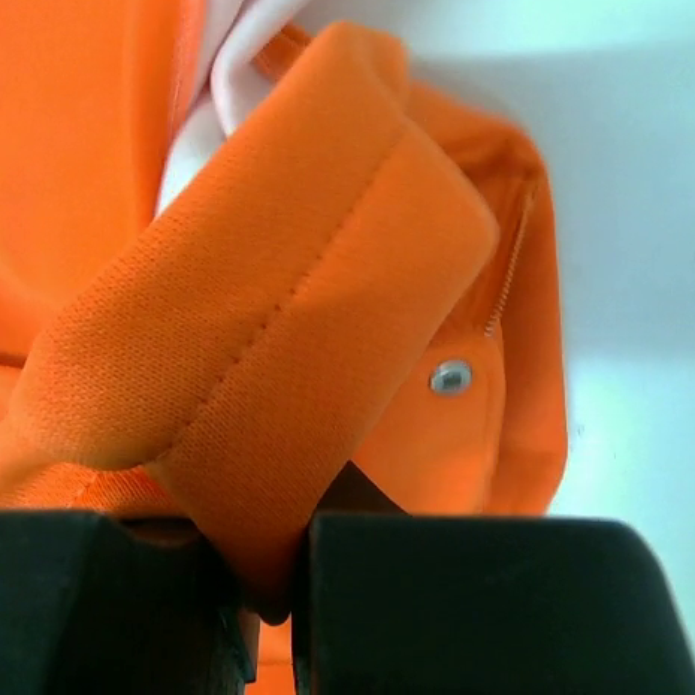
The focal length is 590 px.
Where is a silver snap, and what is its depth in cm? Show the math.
Location: (450, 377)
Endpoints: (431, 377), (471, 377)
Apparent span = 471 - 431 = 40 px
Physical span ≈ 2.0 cm
Distance = focal length * physical span / apparent span = 590 * 2.0 / 40 = 29.5 cm
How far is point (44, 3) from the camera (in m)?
0.25
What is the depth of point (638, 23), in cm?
27.0
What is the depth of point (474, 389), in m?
0.29
